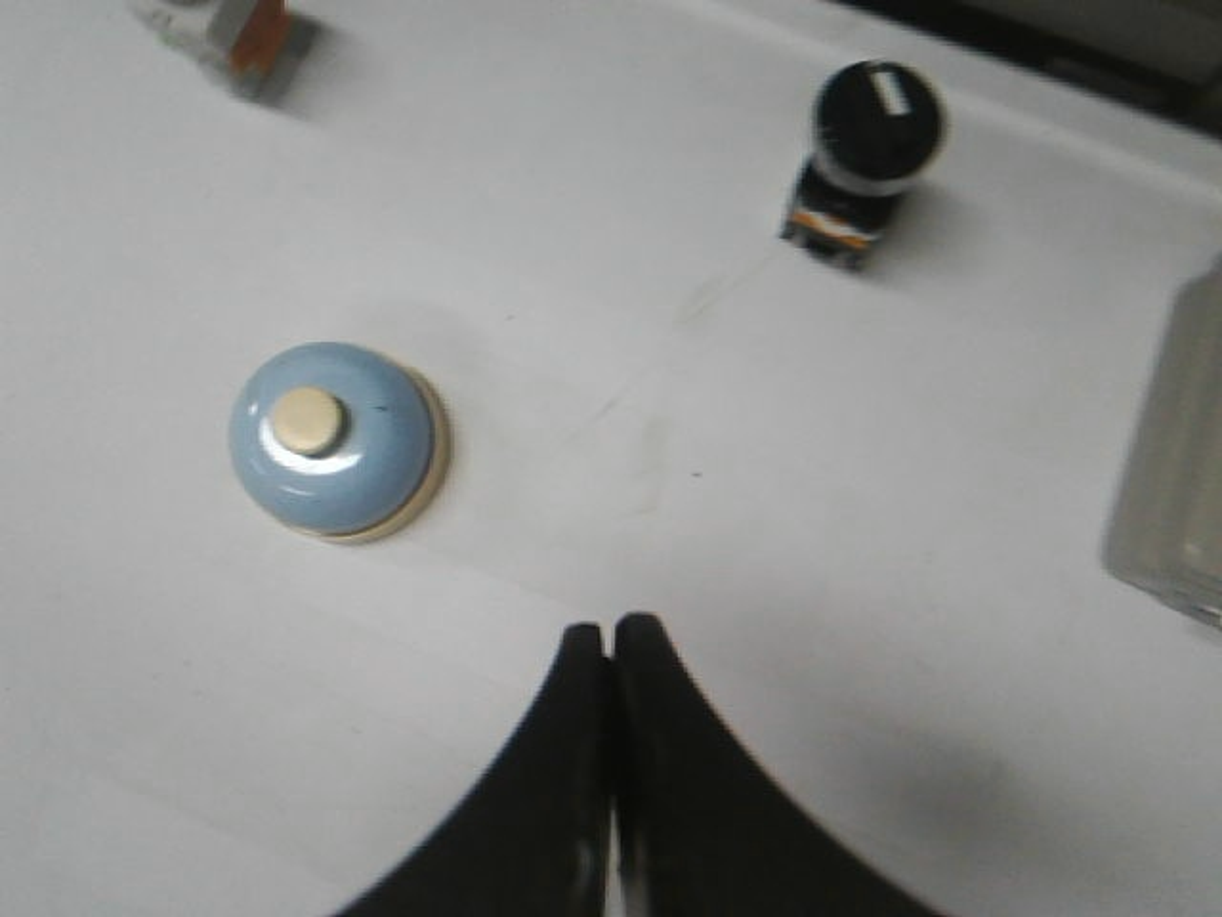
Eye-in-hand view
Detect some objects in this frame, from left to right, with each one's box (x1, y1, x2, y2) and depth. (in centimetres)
- blue round lid: [229, 342, 445, 537]; 26.5 cm
- gray plastic container: [1104, 258, 1222, 627]; 26.1 cm

